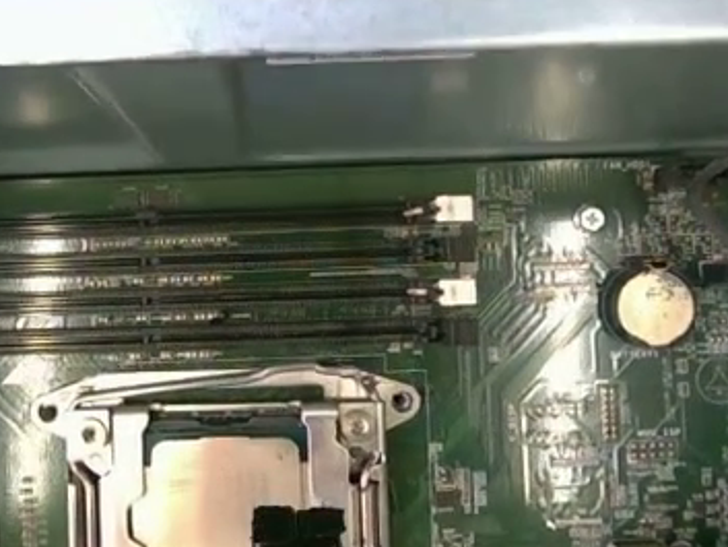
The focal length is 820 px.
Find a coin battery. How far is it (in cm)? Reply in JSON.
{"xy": [650, 306], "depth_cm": 21.1}
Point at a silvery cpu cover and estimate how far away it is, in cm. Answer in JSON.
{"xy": [122, 502], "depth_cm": 21.1}
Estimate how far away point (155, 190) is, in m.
0.22
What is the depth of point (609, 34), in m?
0.07
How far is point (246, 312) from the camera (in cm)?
21.7
